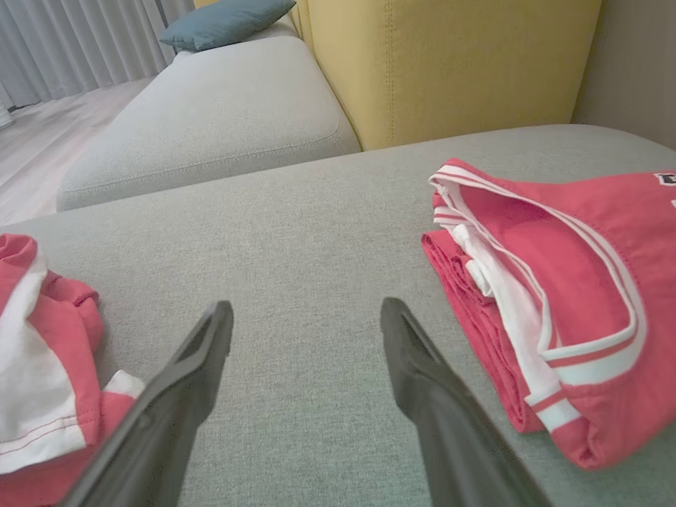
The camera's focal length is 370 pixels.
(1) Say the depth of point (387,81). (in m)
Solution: 0.544 metres
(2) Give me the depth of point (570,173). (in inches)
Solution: 14.0 inches
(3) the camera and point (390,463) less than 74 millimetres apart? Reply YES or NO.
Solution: NO
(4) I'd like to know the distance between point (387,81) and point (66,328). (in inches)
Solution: 19.9 inches
